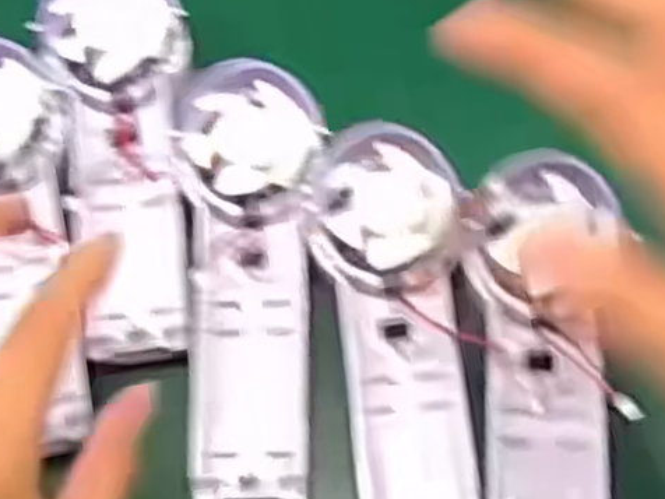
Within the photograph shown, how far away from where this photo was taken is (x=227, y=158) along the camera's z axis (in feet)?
1.412

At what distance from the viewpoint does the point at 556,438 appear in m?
0.398

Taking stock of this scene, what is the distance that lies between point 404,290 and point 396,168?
0.161 feet

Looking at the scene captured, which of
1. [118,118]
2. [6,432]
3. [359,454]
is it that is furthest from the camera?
[118,118]

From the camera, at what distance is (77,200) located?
0.442 m

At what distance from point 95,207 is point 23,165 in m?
0.037

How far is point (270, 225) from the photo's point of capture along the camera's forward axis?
0.437 m

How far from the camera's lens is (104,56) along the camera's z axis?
0.451m

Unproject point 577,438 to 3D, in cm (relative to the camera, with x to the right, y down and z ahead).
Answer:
(9.2, 7.1, 39.7)

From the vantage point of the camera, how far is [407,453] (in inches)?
15.98

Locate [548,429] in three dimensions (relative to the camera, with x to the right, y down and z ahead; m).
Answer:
(0.082, 0.068, 0.399)

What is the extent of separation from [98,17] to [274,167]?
10.7 centimetres

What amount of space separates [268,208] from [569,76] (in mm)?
193

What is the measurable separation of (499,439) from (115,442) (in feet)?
0.478

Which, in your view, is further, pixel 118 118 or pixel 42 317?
pixel 118 118

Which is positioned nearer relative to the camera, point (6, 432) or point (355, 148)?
point (6, 432)

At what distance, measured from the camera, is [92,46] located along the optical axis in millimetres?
449

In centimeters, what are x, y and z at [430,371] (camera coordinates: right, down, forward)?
(3.9, 4.8, 41.5)

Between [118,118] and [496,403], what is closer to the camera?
[496,403]

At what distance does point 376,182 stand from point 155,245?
0.321ft

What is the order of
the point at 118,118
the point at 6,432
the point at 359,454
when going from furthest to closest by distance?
1. the point at 118,118
2. the point at 359,454
3. the point at 6,432

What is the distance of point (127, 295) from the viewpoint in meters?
0.433

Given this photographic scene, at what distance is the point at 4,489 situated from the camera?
0.299 metres
